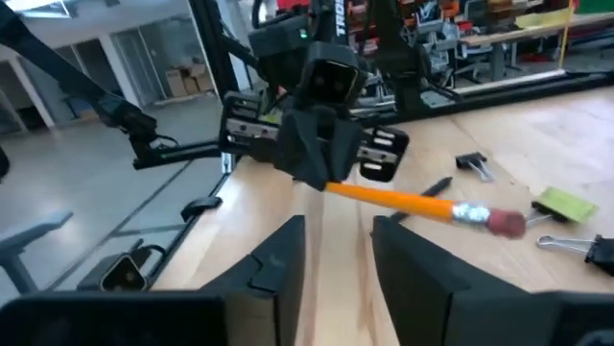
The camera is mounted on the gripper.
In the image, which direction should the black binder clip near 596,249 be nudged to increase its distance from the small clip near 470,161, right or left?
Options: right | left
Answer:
right
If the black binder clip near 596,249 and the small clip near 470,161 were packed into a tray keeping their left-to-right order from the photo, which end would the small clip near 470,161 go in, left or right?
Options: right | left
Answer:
left
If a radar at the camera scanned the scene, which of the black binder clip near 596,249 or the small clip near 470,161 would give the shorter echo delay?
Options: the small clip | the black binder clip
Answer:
the black binder clip
